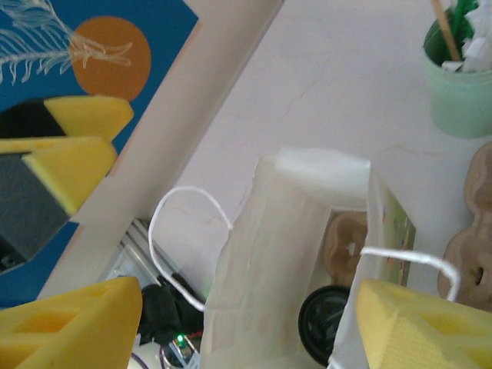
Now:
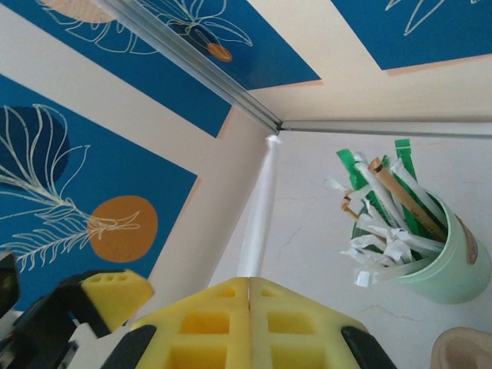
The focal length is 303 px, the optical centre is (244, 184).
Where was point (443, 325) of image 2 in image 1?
[464, 156]
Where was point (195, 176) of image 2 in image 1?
[196, 18]
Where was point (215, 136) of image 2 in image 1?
out of view
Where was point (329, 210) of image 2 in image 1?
[350, 63]
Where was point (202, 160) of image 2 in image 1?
[206, 0]
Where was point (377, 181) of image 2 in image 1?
out of view
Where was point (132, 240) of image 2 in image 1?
[121, 78]
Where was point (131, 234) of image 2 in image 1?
[121, 70]
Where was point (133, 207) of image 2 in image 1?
[125, 36]
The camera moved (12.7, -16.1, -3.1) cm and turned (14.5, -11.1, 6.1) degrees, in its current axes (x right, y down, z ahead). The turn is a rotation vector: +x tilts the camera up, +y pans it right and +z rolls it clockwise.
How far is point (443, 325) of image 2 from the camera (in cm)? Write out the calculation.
Same point in image 1: (464, 156)
Lens distortion: small
Without the rotation = (464, 156) rotated by (-14.5, 11.1, -6.1) degrees = (568, 204)
Disparity in x = 568 - 443 = 125 px
Pixels from centre = 568 - 244 = 324 px
Depth = (focal length * move right - pixels from centre * move ahead) / disparity = (303 * 12.7 - 324 * (-3.1)) / 125 = (3848.1 - (-1004.4)) / 125 = 4852.5 / 125 = 38.8 cm
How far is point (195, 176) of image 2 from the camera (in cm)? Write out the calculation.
Same point in image 1: (196, 18)
Lens distortion: small
Without the rotation = (196, 18) rotated by (-14.5, 11.1, -6.1) degrees = (245, 111)
Disparity in y = 111 - 176 = -65 px
Pixels from centre = 111 - 184 = -73 px
Depth = (focal length * move down - pixels from centre * move ahead) / disparity = (303 * (-16.1) - (-73) * (-3.1)) / (-65) = (-4878.3 - 226.3) / (-65) = -5104.6 / (-65) = 78.5 cm
